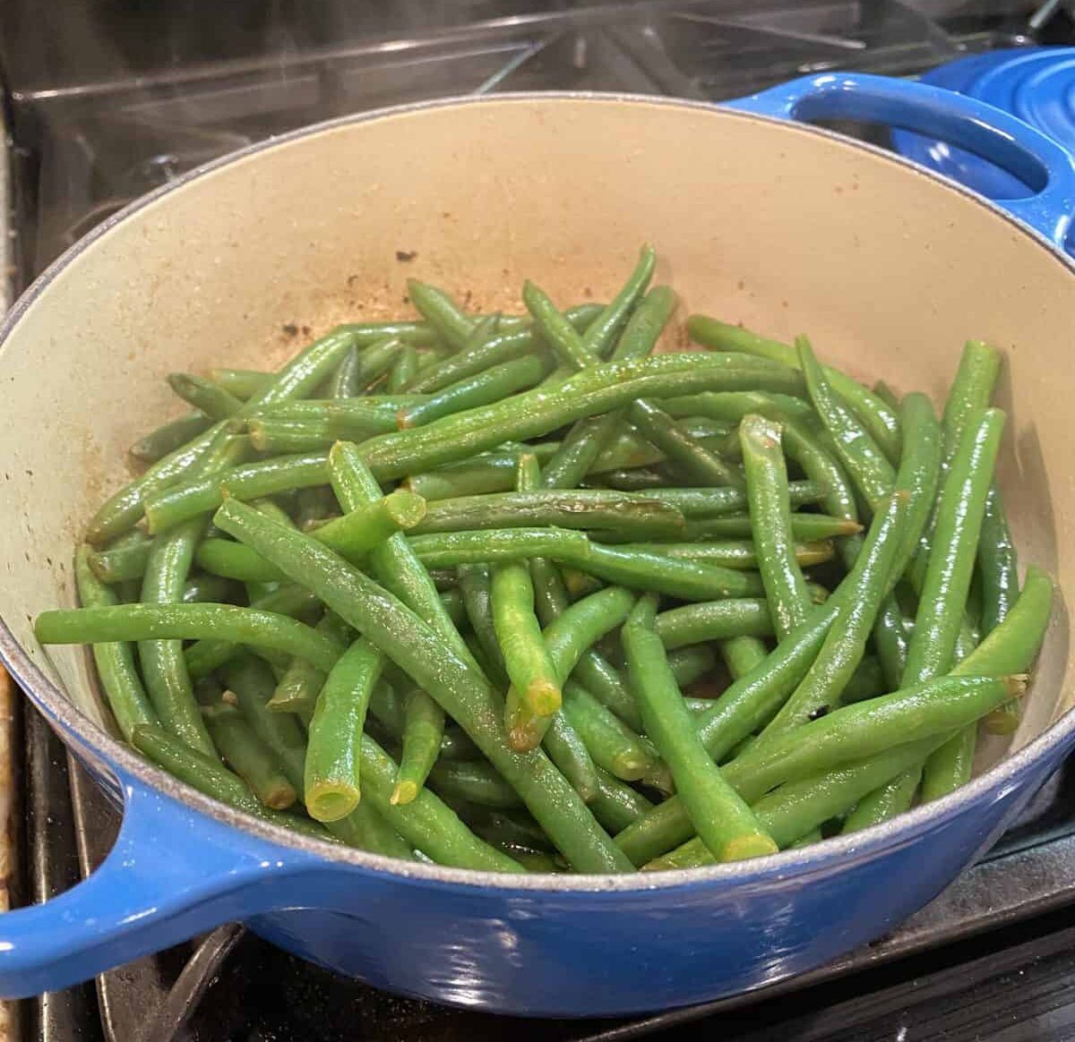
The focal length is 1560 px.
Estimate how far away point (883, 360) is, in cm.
40.7
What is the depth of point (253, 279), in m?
0.41
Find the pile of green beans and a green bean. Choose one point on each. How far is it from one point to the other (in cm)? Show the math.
Pile of green beans: at (563, 585), depth ≈ 33.3 cm
Green bean: at (568, 407), depth ≈ 35.5 cm
Offset in the image plane ≈ 4.0 cm
Depth offset = 35.5 − 33.3 = 2.2 cm
Total distance = √(offset in the image plane² + depth offset²) = √(4.0² + 2.2²) = 4.6 cm
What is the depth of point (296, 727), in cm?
31.7
